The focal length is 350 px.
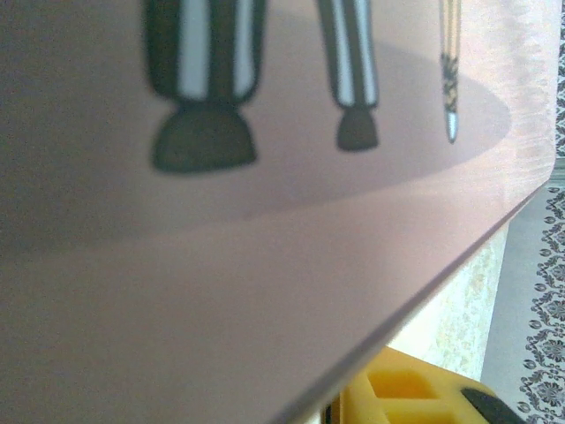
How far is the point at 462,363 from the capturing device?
38.8 cm

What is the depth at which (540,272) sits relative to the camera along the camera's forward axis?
546 millimetres

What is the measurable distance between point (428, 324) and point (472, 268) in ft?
0.440

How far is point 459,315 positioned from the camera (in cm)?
36.5

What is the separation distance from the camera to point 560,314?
19.93 inches

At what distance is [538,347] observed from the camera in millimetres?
501

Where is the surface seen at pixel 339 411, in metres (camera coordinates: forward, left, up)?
(0.059, -0.011, -0.033)

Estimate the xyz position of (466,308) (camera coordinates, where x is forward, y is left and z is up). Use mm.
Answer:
(384, -212, -104)

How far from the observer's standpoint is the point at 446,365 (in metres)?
0.341

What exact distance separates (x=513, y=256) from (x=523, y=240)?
33 mm

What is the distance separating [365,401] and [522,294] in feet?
2.041

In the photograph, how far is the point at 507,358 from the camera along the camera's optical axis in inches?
20.25

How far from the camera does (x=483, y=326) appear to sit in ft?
1.480

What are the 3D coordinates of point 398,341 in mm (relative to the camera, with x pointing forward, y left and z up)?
(249, -88, -91)

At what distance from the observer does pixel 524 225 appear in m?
0.592
